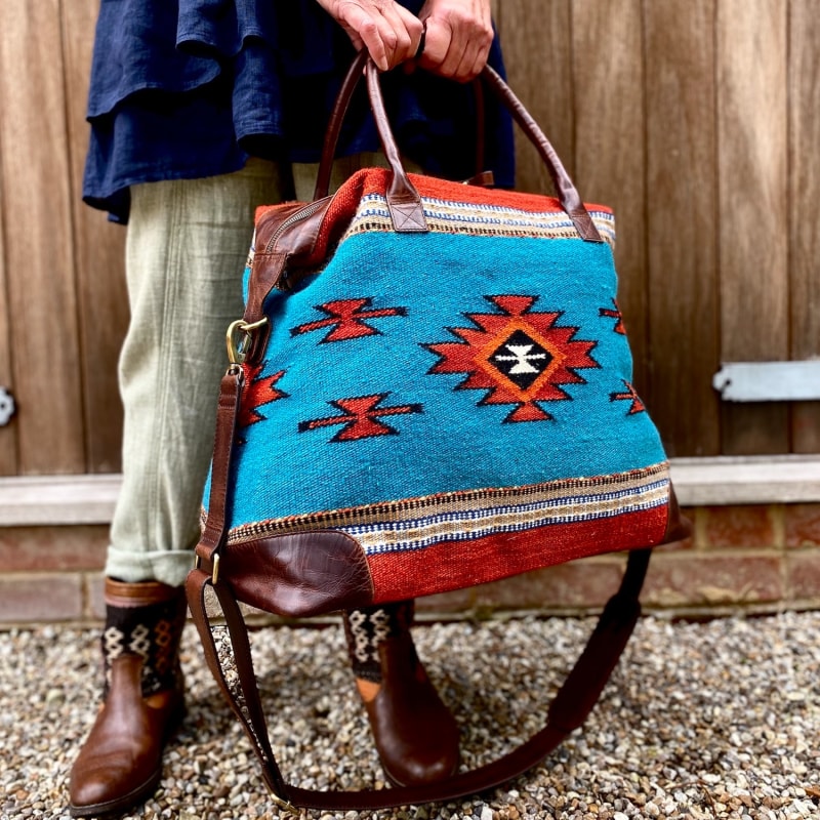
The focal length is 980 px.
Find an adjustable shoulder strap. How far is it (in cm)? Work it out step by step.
Location: (461, 783)
Opposite edges: (236, 713), (601, 689)
Size in pixels = sqrt((601 - 236)^2 + (713 - 689)^2) = 366 px
Physical size: about 41.5 cm
Depth = focal length * physical size / size in pixels = 980 * 41.5 / 366 = 111.1 cm
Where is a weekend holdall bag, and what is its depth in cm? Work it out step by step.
Location: (427, 423)
Opposite edges: (361, 808), (489, 70)
Size in pixels = sqrt((489 - 361)^2 + (808 - 70)^2) = 749 px
Physical size: about 76.3 cm
Depth = focal length * physical size / size in pixels = 980 * 76.3 / 749 = 99.8 cm
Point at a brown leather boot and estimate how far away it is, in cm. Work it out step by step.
Location: (400, 697)
Opposite edges: (369, 609), (431, 781)
Size in pixels = sqrt((431 - 369)^2 + (781 - 609)^2) = 183 px
Physical size: about 22.9 cm
Depth = focal length * physical size / size in pixels = 980 * 22.9 / 183 = 122.6 cm
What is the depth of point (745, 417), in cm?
166.1
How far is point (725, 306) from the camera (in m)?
1.64
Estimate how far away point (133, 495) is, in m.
1.22
